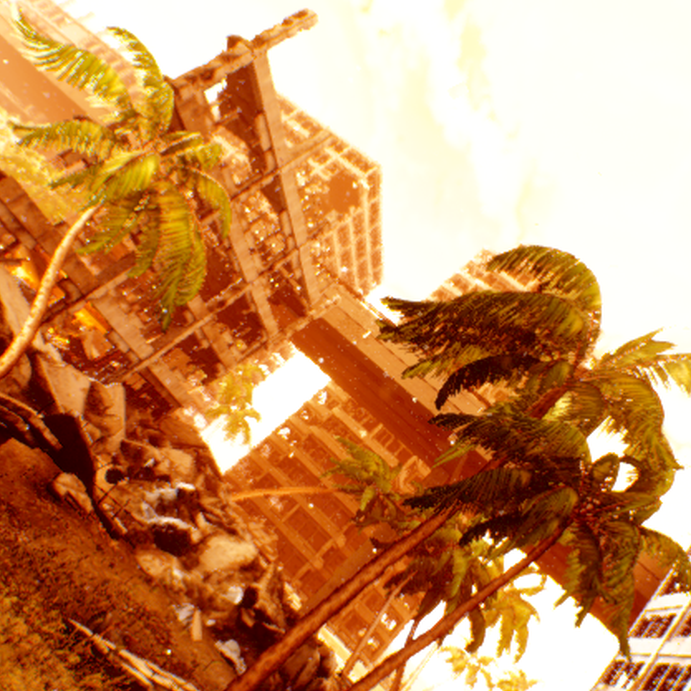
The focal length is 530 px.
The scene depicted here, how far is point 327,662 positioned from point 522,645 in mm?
27146

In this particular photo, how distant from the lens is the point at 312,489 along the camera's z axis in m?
33.0

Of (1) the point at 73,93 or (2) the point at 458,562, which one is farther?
(1) the point at 73,93

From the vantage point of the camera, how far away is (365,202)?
74.6 m

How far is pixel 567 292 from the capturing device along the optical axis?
32.9 ft

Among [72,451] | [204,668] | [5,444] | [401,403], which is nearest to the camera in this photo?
[204,668]

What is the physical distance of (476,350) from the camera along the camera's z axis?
12842 millimetres

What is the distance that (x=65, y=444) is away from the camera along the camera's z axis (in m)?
14.3

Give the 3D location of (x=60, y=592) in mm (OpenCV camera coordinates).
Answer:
(-5041, 4481, 9913)

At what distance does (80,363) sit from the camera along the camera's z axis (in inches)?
1105

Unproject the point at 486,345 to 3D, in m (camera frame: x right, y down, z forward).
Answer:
(3.52, 0.03, 12.77)

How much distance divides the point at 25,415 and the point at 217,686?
706cm

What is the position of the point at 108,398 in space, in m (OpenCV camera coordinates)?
(-8.97, 2.17, 21.77)

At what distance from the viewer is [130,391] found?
93.0 ft

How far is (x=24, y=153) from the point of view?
54.7 metres

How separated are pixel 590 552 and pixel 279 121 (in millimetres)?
19868

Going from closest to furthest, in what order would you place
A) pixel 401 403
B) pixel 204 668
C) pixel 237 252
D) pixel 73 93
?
pixel 204 668 → pixel 237 252 → pixel 401 403 → pixel 73 93

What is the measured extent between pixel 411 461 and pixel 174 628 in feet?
142

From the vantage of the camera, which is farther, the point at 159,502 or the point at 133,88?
the point at 133,88

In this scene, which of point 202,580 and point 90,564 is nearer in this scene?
point 90,564

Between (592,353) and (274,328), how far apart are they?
177ft

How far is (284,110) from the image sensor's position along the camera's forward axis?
269 ft

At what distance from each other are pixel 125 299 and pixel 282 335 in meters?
11.5
